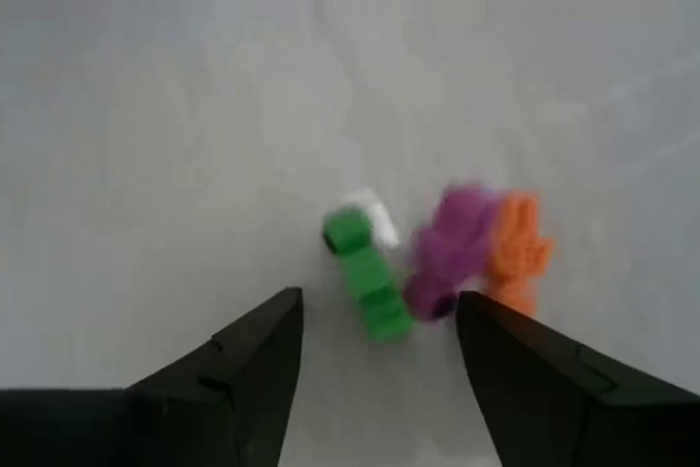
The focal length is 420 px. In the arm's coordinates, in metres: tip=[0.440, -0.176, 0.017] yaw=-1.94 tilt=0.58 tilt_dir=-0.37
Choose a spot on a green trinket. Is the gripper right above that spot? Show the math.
Green trinket: at (364, 274)
Spot straight below the gripper: (381, 306)
Error right in the image ≈ -0.005 m
Error up in the image ≈ 0.007 m
Image right, in the arm's axes = (cos(yaw), sin(yaw)) = (cos(-1.94), sin(-1.94)) = (-0.361, -0.933)
Image up, in the arm's axes = (-sin(yaw), cos(yaw)) = (0.933, -0.361)
Move = error right × image right + error up × image up = -0.005 × (-0.361, -0.933) + 0.007 × (0.933, -0.361) = (0.008, 0.002) m
Goal = tip + move = (0.440, -0.176) + (0.008, 0.002) = (0.448, -0.174) m
Length of the move = √(0.008² + 0.002²) = 0.008 m
Lined up (within 0.02 m)? 0.008 < 0.02, so yes
